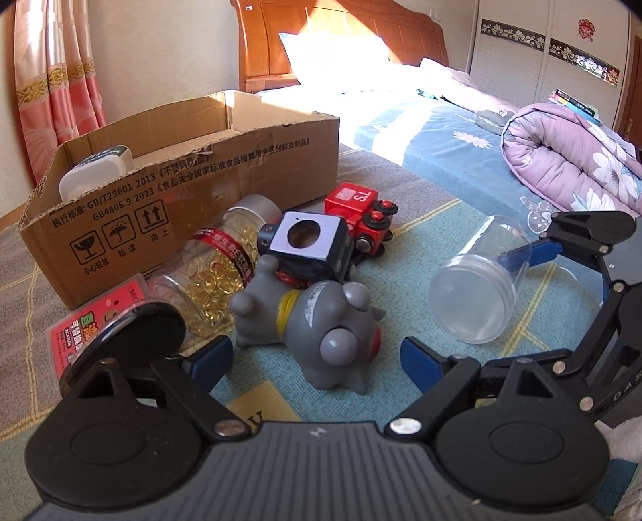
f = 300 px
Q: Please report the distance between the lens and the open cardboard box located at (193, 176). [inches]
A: 6.8 in.
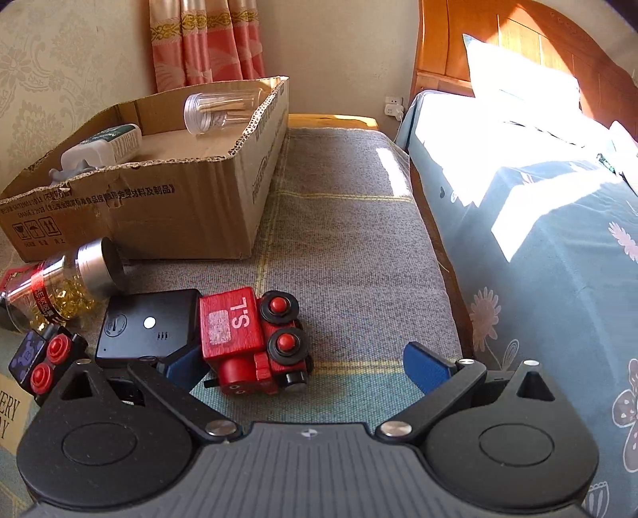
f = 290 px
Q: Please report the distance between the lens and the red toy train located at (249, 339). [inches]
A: 4.9 in.
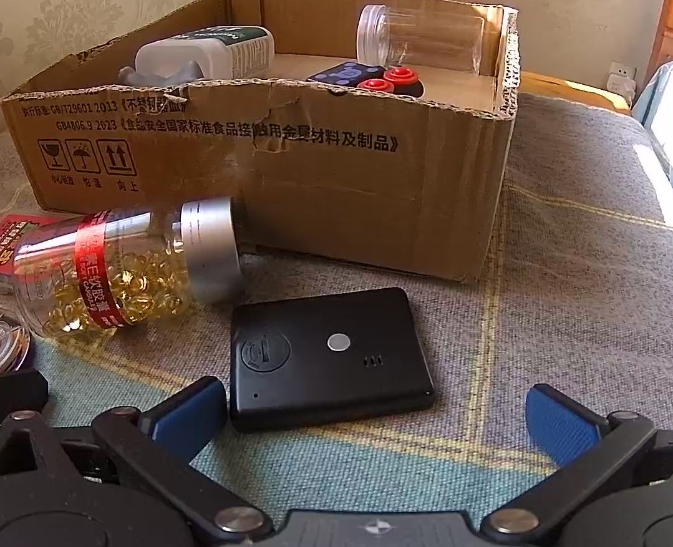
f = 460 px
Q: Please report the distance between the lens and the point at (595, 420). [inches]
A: 3.5 in.
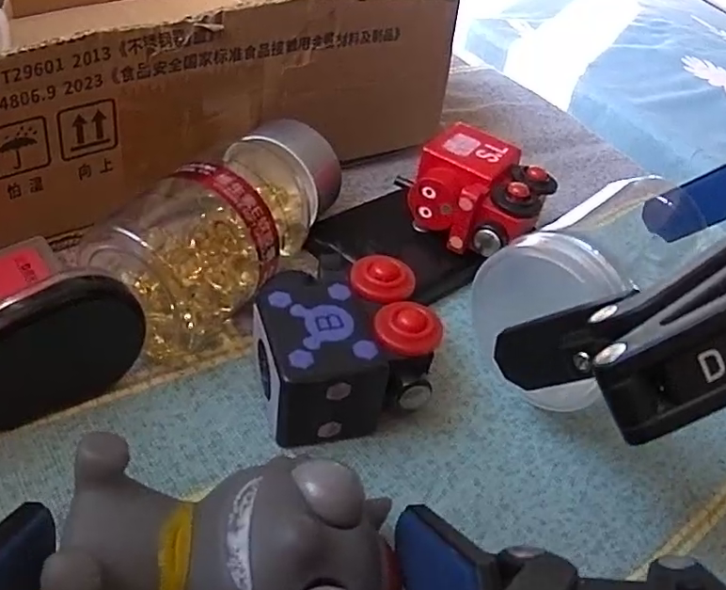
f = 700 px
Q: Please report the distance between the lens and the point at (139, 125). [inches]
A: 8.8 in.
